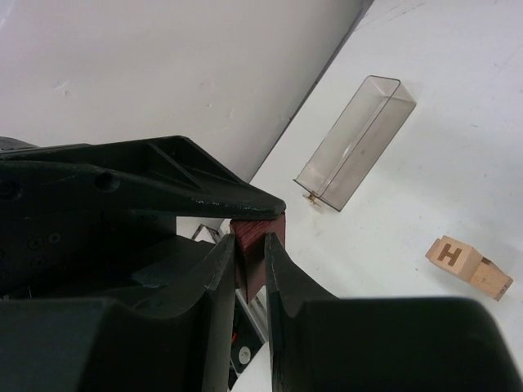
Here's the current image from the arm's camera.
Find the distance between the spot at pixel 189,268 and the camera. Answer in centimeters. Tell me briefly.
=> Looking through the camera, the spot at pixel 189,268 is about 16.8 cm away.
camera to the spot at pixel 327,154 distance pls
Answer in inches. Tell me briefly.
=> The spot at pixel 327,154 has a depth from the camera of 22.9 in.
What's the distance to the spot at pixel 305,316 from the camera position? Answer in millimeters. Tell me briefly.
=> Along the camera's viewing axis, the spot at pixel 305,316 is 34 mm out.
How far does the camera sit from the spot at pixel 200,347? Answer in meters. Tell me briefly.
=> The depth of the spot at pixel 200,347 is 0.060 m.
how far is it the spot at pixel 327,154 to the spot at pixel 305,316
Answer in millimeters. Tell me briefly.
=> From the spot at pixel 327,154 to the spot at pixel 305,316 it is 566 mm.
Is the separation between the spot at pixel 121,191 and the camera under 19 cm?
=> Yes.
